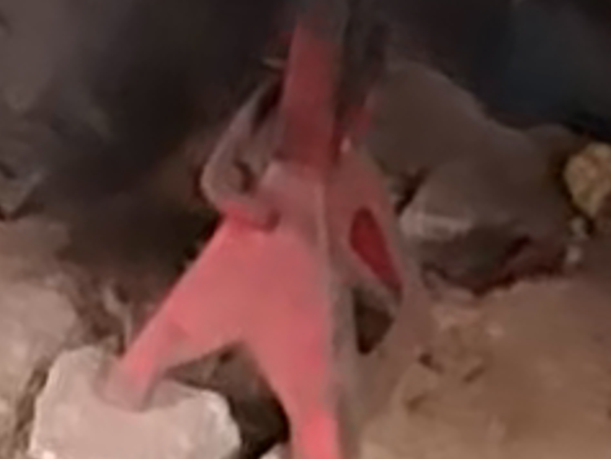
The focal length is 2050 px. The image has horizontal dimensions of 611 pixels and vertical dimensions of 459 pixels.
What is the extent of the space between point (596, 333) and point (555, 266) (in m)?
0.082

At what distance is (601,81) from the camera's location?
158.0 cm

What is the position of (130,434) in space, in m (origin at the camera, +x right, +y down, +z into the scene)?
(-0.104, 0.122, 1.215)

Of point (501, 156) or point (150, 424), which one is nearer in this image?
point (150, 424)

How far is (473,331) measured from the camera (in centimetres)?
135.2

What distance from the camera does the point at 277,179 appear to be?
1176 mm

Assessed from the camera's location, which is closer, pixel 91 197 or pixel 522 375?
pixel 522 375

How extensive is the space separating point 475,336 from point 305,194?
22.7 cm

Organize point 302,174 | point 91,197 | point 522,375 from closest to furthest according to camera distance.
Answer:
point 302,174 → point 522,375 → point 91,197

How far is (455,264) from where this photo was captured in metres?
1.420

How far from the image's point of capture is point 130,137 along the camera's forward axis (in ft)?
4.656

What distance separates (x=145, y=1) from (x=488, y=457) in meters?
0.371

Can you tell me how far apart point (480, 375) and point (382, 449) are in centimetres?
10.2

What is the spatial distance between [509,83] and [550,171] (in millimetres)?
120

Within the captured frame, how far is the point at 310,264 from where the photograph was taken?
1.188 meters

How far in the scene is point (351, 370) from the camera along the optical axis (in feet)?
4.088

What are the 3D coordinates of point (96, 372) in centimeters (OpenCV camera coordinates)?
(-12.8, 8.8, 125.3)

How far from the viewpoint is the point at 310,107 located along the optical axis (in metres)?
1.168

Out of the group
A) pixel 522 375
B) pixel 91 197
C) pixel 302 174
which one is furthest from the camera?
pixel 91 197

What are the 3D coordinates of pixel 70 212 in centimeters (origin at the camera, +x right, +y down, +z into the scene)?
(-17.0, -1.2, 148.6)

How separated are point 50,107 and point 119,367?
201mm

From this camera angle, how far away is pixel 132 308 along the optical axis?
54.36 inches

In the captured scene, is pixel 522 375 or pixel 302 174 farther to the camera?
pixel 522 375
